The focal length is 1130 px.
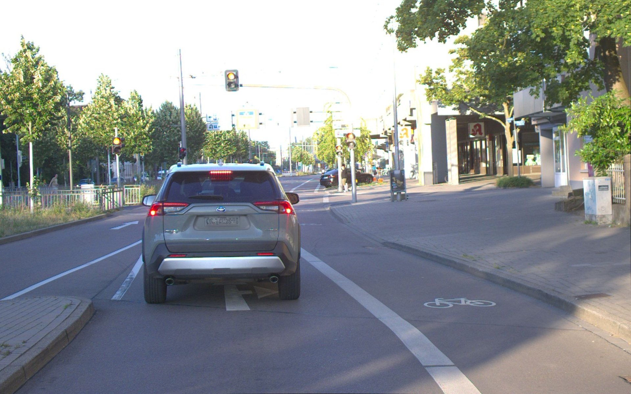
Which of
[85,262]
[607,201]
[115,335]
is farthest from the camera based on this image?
[607,201]

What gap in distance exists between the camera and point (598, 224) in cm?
2380

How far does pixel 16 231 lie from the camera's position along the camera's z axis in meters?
28.4

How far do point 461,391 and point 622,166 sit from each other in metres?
16.6

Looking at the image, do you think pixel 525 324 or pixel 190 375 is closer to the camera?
pixel 190 375

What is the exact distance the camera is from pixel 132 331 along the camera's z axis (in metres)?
11.1

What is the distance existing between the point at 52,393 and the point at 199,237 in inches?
177

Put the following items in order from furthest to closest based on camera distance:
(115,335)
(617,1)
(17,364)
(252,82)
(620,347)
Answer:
(252,82) → (617,1) → (115,335) → (620,347) → (17,364)

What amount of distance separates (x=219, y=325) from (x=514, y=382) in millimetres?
3932

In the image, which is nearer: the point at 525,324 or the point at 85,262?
the point at 525,324

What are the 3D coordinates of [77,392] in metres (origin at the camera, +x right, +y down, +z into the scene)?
(-1.68, 1.41, 8.01)

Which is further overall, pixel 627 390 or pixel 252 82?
pixel 252 82

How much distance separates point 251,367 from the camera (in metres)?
9.11

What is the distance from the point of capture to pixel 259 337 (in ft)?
35.1

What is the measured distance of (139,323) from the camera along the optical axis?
11.7 metres

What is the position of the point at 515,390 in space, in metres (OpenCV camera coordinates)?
(1.42, 1.39, 7.94)

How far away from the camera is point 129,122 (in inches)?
2304

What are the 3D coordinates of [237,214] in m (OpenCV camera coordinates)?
(-0.83, 0.24, 12.38)

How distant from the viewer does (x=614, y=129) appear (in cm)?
2329

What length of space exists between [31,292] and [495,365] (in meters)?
8.08

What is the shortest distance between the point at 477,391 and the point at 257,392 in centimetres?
155

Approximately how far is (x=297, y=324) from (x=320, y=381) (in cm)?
309

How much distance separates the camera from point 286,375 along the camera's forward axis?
8.60m
